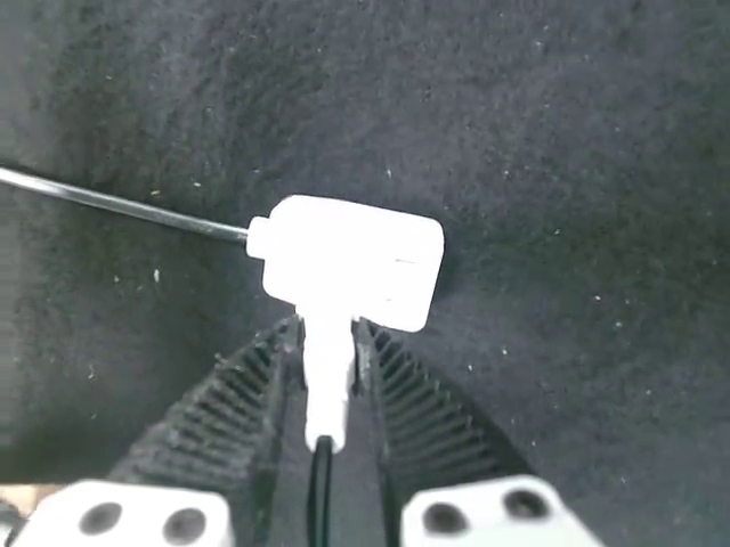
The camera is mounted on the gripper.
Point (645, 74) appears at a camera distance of 13.6 cm.
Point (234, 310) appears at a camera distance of 17.2 cm.
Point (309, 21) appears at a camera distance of 14.0 cm.
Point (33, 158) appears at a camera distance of 16.2 cm.
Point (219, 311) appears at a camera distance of 17.3 cm.
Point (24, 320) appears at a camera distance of 18.3 cm.
